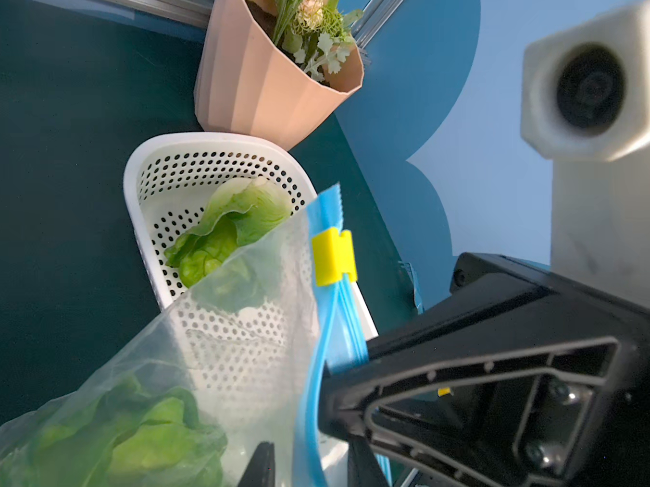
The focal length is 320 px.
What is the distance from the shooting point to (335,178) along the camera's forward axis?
641 mm

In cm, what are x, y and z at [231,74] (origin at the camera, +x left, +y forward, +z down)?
(10.8, 37.1, -17.9)

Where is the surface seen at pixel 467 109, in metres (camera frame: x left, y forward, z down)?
(-0.245, 0.584, -0.216)

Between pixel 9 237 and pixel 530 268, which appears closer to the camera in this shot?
pixel 530 268

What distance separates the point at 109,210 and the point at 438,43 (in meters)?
0.575

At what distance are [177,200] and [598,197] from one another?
1.279ft

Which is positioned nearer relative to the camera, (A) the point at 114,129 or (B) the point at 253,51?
(B) the point at 253,51

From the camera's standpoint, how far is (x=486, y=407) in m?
0.104

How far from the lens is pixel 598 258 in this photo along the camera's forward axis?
104 millimetres

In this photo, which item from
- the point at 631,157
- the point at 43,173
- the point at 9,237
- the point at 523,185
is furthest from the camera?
the point at 523,185

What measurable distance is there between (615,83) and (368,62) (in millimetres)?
663

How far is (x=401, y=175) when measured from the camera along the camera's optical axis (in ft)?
2.239

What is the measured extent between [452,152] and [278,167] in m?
0.352

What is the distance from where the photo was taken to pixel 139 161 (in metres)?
0.297

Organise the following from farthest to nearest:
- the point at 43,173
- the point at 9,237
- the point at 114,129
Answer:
the point at 114,129, the point at 43,173, the point at 9,237

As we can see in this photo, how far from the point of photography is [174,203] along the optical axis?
1.260ft

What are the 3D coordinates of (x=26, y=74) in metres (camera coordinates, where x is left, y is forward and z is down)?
(0.319, 0.339, -0.169)

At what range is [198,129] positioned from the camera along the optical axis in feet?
1.502

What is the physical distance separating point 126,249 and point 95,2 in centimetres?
30.3

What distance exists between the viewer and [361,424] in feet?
0.312

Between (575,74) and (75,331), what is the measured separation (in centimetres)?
37.2

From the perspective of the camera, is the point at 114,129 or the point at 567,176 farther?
the point at 114,129

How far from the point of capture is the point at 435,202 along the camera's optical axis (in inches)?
25.70
